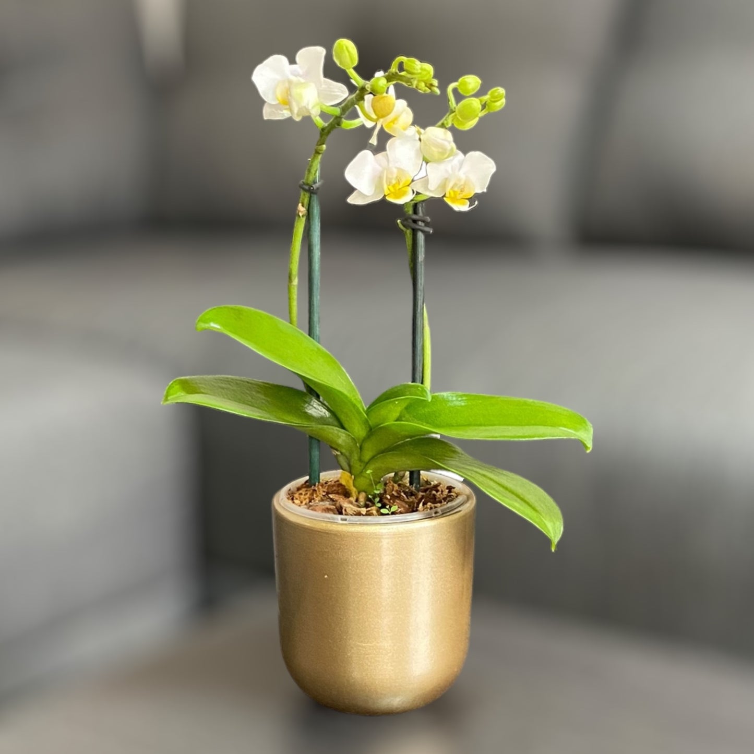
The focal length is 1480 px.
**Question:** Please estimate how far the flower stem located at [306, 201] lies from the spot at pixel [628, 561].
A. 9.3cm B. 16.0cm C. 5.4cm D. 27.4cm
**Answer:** D

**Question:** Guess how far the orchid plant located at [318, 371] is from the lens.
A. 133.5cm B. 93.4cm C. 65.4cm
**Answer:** C

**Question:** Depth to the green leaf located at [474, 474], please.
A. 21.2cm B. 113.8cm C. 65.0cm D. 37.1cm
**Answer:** C

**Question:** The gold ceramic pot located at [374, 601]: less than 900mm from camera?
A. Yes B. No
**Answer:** A

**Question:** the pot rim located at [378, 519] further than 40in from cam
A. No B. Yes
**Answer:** A

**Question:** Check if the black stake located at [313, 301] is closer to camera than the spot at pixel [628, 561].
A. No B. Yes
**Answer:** B

